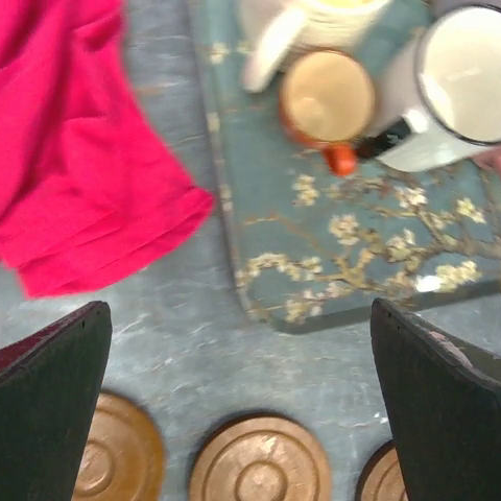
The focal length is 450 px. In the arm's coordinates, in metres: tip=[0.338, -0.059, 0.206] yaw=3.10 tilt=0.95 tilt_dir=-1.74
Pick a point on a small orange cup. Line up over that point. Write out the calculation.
Small orange cup: at (327, 89)
Going straight down, the gripper lands at: (195, 291)
Offset right in the picture ~ 0.086 m
Offset up in the picture ~ 0.141 m
Picture right, in the arm's axes = (cos(yaw), sin(yaw)) = (cos(3.10), sin(3.10)) = (-0.999, 0.042)
Picture up, in the arm's axes = (-sin(yaw), cos(yaw)) = (-0.042, -0.999)
Move = offset right * picture right + offset up * picture up = 0.086 * (-0.999, 0.042) + 0.141 * (-0.042, -0.999) = (-0.092, -0.137) m
Target = tip + move = (0.338, -0.059) + (-0.092, -0.137) = (0.246, -0.196) m
Distance to move = sqrt((-0.092)**2 + (-0.137)**2) = 0.165 m
Lined up before the move (within 0.02 m)? 0.165 >= 0.02, so no
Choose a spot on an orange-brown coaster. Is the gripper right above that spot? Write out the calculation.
Orange-brown coaster: at (263, 463)
Going straight down, the gripper lands at: (195, 291)
Offset right in the picture ~ 0.050 m
Offset up in the picture ~ -0.130 m
Picture right, in the arm's axes = (cos(yaw), sin(yaw)) = (cos(3.10), sin(3.10)) = (-0.999, 0.042)
Picture up, in the arm's axes = (-sin(yaw), cos(yaw)) = (-0.042, -0.999)
Move = offset right * picture right + offset up * picture up = 0.050 * (-0.999, 0.042) + (-0.130) * (-0.042, -0.999) = (-0.044, 0.132) m
Target = tip + move = (0.338, -0.059) + (-0.044, 0.132) = (0.294, 0.073) m
Distance to move = sqrt((-0.044)**2 + 0.132**2) = 0.139 m
Lined up (within 0.02 m)? 0.139 >= 0.02, so no
